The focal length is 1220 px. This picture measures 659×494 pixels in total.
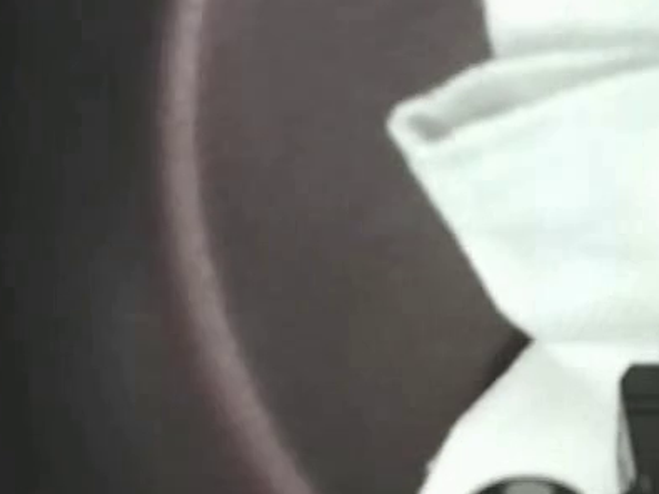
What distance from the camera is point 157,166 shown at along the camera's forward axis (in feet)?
0.70

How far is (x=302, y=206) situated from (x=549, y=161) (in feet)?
0.21

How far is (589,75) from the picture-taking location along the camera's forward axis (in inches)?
6.15

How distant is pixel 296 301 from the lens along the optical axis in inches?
8.58

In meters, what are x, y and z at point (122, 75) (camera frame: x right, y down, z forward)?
(-0.033, -0.028, 0.207)

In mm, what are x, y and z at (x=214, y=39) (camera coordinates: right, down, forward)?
(-18, -35, 211)

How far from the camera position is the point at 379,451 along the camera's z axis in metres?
0.22

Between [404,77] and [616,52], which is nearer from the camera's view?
[616,52]

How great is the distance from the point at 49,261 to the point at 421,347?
0.204ft

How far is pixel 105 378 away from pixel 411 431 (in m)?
0.05

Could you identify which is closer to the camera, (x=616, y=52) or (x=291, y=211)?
(x=616, y=52)

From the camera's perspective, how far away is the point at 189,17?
0.690 ft

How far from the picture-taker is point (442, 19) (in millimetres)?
198

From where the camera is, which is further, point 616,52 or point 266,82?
point 266,82

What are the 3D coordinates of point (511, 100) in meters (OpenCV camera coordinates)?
(0.024, -0.020, 0.163)

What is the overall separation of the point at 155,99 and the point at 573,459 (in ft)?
0.31

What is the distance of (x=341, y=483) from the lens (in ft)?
0.73

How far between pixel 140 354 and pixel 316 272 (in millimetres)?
32

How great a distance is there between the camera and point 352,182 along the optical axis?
0.21 meters

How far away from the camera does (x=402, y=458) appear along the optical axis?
220 millimetres

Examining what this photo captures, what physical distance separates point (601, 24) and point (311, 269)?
0.250ft
